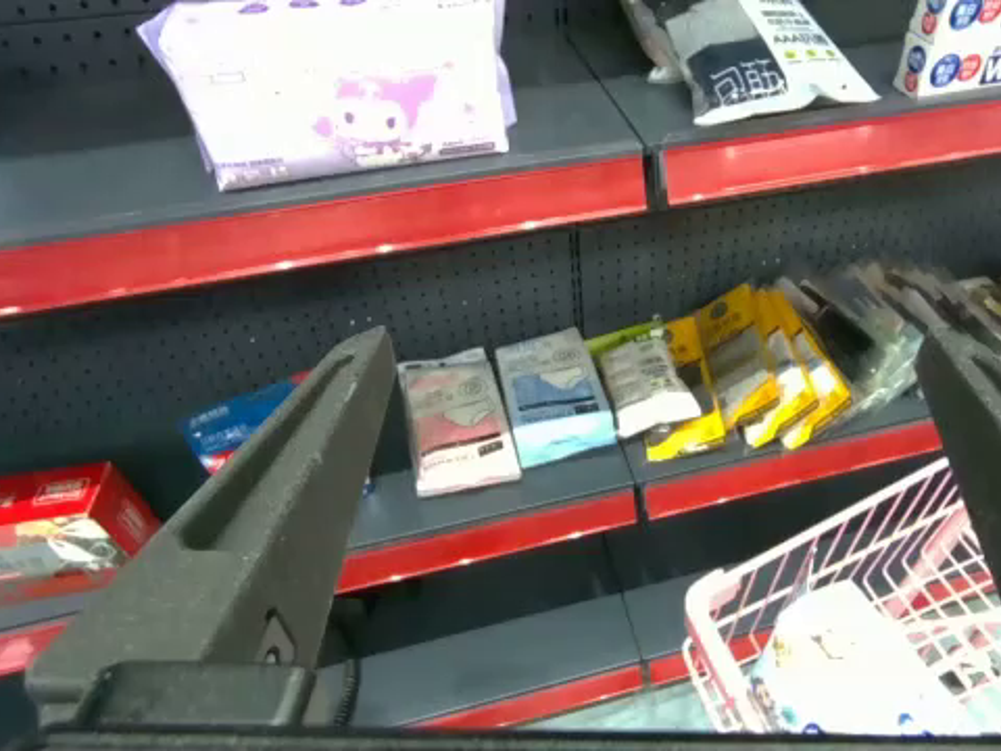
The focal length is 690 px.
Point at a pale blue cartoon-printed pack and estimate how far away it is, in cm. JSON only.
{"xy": [334, 86], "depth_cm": 45.3}
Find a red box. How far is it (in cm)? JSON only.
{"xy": [38, 530], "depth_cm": 68.4}
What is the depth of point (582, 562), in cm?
108.8
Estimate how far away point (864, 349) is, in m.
0.869
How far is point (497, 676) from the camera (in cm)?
103.6
